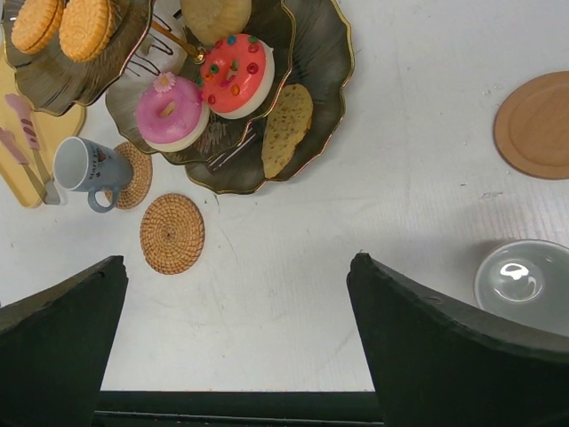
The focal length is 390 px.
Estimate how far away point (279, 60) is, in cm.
30.0
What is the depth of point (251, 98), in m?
0.298
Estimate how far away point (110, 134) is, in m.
0.585
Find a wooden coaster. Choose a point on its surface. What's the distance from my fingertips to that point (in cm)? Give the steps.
Where the fingertips would meet: pixel (236, 262), depth ≈ 14.9 cm
Wooden coaster: pixel (554, 132), depth ≈ 31.5 cm
Ahead = object depth − fingertip depth = 31.5 − 14.9 = 16.6 cm
Right of the fingertips ≈ 26.2 cm
Down from the fingertips ≈ -8.7 cm
Total distance = √(ahead² + right² + down²) = √(16.6² + 26.2² + (-8.7)²) = 32.2 cm
